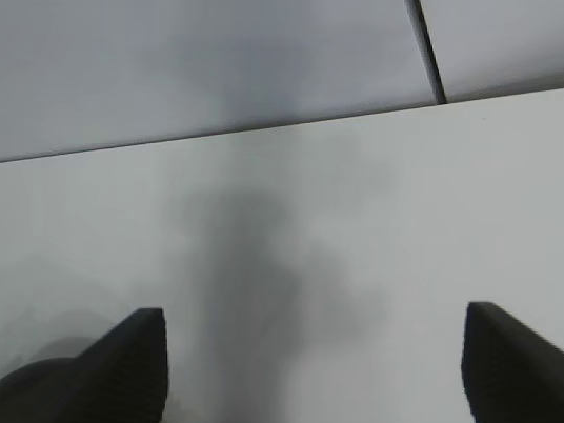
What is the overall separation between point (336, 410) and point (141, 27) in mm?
303

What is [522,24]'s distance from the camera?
0.350m

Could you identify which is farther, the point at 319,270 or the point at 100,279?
the point at 100,279

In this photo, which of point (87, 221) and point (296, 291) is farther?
point (87, 221)

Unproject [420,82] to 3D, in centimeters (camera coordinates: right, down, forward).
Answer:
(11.0, -10.2, 41.3)

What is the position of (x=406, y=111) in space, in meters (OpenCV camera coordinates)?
(0.106, -0.085, 0.442)

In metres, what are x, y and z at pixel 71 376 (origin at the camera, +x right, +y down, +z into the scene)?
(-0.035, 0.027, 0.089)

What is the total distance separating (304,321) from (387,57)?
0.696 ft

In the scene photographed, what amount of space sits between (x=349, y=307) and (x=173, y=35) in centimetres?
23.8

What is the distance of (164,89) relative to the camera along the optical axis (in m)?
0.432

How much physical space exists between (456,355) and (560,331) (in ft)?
0.233

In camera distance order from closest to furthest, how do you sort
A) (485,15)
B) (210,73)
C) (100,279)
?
(485,15) < (210,73) < (100,279)

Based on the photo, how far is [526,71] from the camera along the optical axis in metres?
0.405

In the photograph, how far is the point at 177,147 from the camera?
1.680ft

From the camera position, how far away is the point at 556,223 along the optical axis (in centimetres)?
37.5

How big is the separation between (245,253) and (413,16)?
0.758 feet

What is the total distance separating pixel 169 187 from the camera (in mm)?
502

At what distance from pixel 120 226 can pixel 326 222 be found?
20.4 centimetres

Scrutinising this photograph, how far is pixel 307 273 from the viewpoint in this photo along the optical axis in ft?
1.411

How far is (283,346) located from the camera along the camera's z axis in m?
0.420

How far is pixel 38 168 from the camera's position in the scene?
0.567 meters

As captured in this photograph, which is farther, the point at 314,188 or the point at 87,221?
the point at 87,221

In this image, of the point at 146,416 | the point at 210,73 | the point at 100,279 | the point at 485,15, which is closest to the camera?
the point at 146,416
